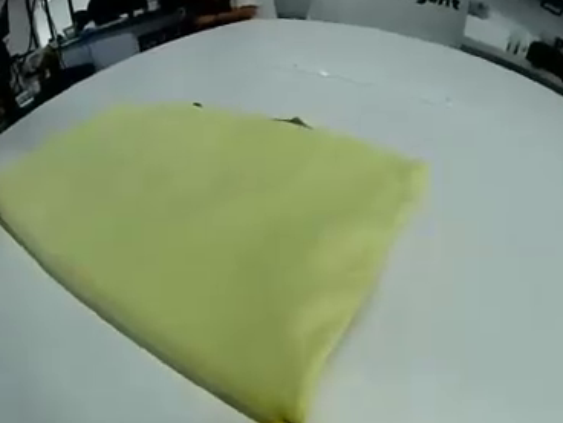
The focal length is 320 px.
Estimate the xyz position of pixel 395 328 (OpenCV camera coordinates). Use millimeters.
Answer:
(55, 55, 141)

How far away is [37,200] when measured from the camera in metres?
0.233

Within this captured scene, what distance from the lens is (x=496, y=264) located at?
0.557 ft

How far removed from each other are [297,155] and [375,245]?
10.1 cm

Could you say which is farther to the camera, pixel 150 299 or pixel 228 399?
pixel 150 299

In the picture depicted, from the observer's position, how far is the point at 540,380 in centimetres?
11.0

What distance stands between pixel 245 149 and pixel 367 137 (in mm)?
111

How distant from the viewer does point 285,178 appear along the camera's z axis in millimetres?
221

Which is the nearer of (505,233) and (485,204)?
(505,233)

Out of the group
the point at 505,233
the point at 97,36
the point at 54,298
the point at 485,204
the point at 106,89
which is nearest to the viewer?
the point at 54,298

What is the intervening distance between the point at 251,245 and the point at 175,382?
3.19 inches

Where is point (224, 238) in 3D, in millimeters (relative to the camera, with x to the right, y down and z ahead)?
(-32, 15, 178)

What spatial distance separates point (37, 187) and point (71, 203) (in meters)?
0.076

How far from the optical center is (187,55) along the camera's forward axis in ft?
1.942

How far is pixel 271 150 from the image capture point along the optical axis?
25.2 cm

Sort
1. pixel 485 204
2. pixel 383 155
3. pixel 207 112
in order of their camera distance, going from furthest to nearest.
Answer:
pixel 207 112 > pixel 383 155 > pixel 485 204

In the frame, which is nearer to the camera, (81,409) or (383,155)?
(81,409)

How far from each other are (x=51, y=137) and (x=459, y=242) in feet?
1.584

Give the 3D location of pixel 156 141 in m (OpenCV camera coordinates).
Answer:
(-0.113, -0.068, 0.278)

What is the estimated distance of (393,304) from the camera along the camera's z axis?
15.2 centimetres

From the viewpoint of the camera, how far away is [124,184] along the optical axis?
0.750 feet

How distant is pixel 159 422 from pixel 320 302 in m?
0.092

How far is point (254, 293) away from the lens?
14.9cm
